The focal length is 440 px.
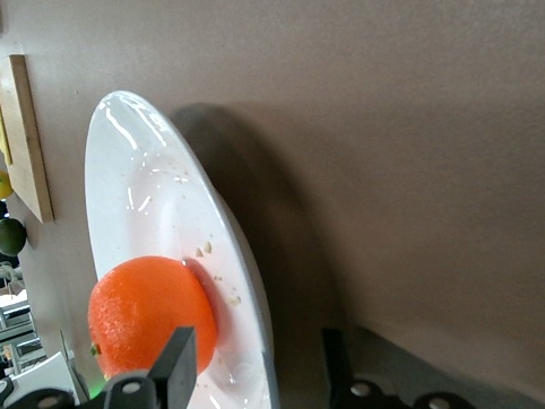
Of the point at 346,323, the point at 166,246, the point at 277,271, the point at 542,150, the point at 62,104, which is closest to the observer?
the point at 542,150

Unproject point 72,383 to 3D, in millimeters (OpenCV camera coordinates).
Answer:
(-344, 310, 771)

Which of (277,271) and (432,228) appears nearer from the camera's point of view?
(432,228)

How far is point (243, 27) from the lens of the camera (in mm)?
181

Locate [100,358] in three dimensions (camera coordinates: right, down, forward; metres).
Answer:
(-0.084, 0.075, 0.217)

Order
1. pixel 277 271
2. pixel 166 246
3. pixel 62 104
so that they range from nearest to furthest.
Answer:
pixel 277 271, pixel 166 246, pixel 62 104

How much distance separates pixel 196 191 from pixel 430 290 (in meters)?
0.133

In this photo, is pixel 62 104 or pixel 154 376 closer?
pixel 154 376

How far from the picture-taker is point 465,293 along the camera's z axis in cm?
12.3

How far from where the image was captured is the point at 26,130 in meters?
0.609

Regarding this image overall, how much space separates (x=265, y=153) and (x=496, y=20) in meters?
0.105

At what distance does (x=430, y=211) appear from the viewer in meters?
0.127

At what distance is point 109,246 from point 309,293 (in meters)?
0.181

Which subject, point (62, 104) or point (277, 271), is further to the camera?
point (62, 104)

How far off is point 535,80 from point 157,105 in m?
0.216

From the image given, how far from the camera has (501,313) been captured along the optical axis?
4.54 inches

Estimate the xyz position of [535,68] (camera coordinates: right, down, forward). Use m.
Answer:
(0.060, -0.031, 0.096)

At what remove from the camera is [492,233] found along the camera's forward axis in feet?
0.370

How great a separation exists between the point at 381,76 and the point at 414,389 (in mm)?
104

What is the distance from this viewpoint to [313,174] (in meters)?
0.165

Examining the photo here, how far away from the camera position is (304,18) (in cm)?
15.2

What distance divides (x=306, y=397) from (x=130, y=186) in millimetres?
161

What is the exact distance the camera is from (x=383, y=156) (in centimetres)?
13.6
